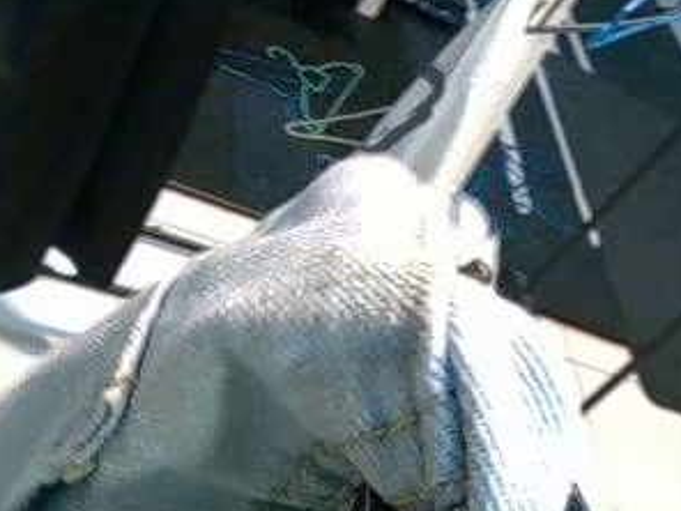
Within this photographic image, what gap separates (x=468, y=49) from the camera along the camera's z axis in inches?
34.64

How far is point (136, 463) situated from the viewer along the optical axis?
0.331ft

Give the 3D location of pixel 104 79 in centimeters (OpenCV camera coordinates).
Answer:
(-21.5, -16.0, 89.4)

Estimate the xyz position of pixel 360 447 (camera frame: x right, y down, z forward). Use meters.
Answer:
(0.002, 0.017, 0.080)

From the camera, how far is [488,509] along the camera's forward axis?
0.07 m

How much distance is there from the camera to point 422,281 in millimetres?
81

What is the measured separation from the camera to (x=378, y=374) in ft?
0.26

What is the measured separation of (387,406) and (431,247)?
1.7cm

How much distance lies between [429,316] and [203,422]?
1.17 inches

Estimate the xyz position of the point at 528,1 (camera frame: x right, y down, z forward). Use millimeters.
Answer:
(171, -228, 855)

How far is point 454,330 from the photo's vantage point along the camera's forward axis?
0.256 feet

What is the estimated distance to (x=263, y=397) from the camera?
89 millimetres

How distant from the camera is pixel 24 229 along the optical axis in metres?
0.99

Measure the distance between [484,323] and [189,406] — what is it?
33 mm

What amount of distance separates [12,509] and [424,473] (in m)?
0.06

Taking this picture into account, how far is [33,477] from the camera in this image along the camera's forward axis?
110 mm
